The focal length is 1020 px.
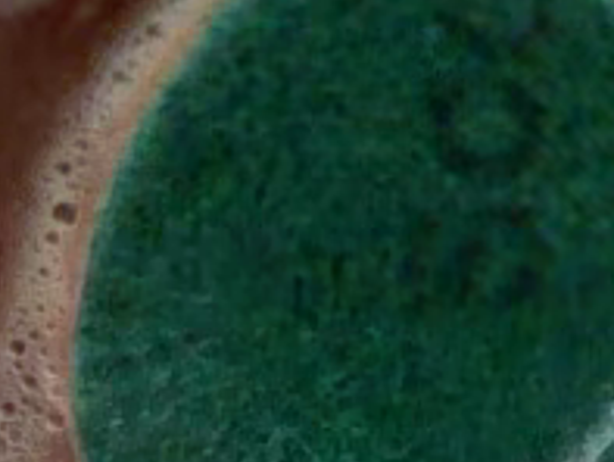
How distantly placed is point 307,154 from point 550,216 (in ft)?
0.071

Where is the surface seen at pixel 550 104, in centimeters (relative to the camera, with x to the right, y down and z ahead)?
(2.1, -1.1, 8.5)

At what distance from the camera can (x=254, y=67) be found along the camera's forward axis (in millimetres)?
83

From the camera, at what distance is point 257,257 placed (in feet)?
0.280

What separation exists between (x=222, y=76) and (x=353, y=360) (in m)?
0.026

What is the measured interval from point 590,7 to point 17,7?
0.163ft

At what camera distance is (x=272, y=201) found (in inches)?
3.34

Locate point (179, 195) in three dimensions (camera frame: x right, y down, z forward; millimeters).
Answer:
(-11, -3, 84)

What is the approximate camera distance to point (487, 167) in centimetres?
8.5

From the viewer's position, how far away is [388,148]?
0.084 m

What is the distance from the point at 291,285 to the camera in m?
0.086

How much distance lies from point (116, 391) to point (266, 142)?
0.98 inches

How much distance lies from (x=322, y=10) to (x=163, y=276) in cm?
2.6

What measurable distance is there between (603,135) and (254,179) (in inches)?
1.18

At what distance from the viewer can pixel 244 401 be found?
87 millimetres

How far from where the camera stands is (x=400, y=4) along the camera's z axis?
0.270 feet

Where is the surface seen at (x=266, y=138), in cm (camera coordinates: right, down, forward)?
(-0.3, -0.8, 8.4)

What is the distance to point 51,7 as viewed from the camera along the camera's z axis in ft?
0.291
